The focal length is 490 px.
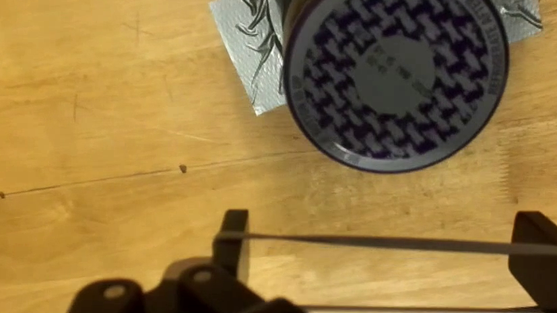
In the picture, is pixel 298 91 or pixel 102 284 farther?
pixel 298 91

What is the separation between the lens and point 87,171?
337mm

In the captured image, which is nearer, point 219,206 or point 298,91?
point 298,91

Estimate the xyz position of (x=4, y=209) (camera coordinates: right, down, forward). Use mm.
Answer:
(-197, 38, 360)

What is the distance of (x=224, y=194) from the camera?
0.336m

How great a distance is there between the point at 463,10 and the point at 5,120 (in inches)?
11.65

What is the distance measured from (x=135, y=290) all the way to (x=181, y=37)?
0.206 m

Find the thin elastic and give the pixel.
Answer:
[413,244]

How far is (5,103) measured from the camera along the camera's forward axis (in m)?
0.319

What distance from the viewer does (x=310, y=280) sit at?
365 mm

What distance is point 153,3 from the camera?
280 millimetres

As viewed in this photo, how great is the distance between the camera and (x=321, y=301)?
37.3 centimetres

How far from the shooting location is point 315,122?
0.513ft

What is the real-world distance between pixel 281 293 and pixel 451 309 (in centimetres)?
12.5

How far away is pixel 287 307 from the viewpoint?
96 mm

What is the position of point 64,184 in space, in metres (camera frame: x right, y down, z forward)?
(-0.147, 0.020, 0.344)

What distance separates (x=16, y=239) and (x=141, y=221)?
0.100m

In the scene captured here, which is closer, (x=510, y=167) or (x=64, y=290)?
(x=510, y=167)
